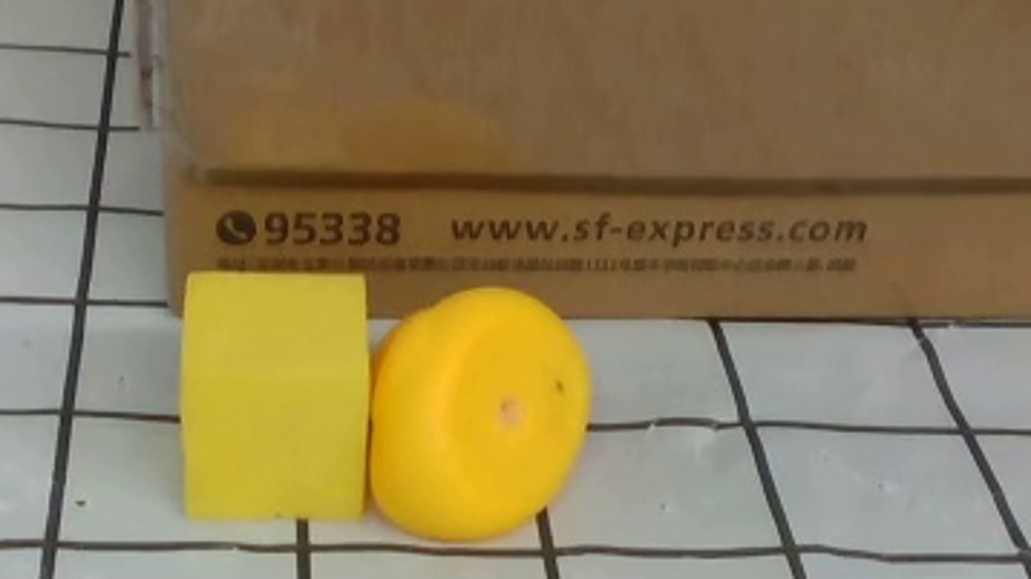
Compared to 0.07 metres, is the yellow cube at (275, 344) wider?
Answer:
No.
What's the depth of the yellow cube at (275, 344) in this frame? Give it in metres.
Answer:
Around 0.331 metres.
